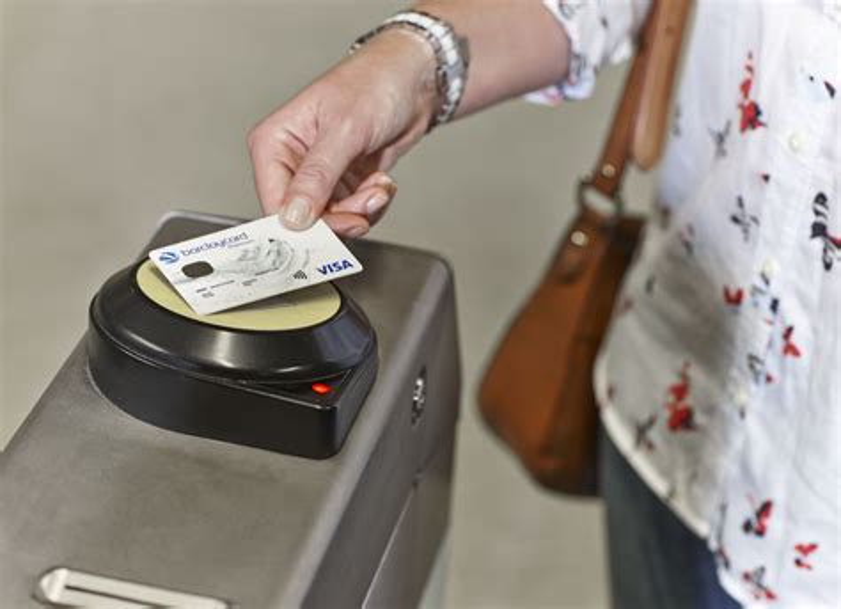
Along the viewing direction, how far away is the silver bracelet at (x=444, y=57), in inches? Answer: 44.6 inches.
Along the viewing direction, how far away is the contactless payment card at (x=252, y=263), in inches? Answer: 37.0 inches.
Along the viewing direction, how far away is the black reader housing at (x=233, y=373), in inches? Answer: 35.0 inches.
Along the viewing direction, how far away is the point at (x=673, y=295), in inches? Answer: 49.4 inches.
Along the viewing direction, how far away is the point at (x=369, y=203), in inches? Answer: 41.5 inches.
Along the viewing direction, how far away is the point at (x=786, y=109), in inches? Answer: 43.3 inches.
